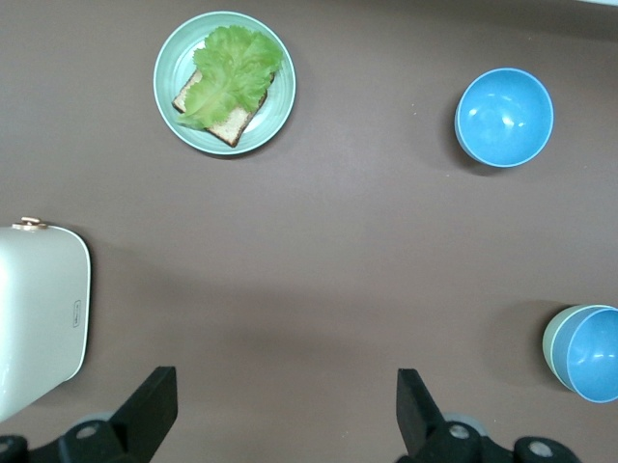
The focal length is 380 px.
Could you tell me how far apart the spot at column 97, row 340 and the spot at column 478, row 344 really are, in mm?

They're about 590 millimeters apart.

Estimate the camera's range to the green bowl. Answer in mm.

555 millimeters from the camera.

